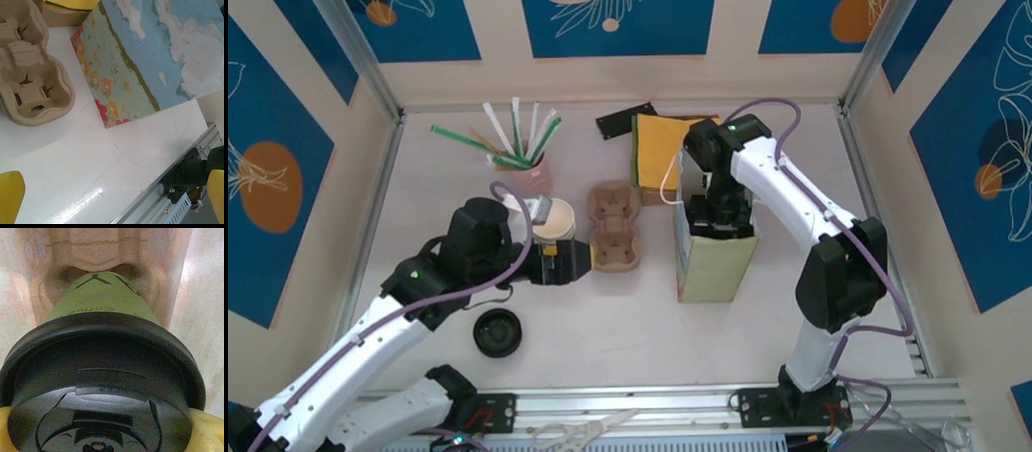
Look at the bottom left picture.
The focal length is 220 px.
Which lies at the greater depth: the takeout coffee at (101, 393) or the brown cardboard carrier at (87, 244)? The brown cardboard carrier.
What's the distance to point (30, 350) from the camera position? ~2.9 inches.
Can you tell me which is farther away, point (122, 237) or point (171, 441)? Point (122, 237).
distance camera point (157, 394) ~2.5 inches.
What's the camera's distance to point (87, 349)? ~2.8 inches.
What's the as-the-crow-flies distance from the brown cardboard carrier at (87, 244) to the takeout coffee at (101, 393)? ~5.0 inches.
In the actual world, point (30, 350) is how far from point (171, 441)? ~2.3 inches.
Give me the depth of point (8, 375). ~3.1 inches.
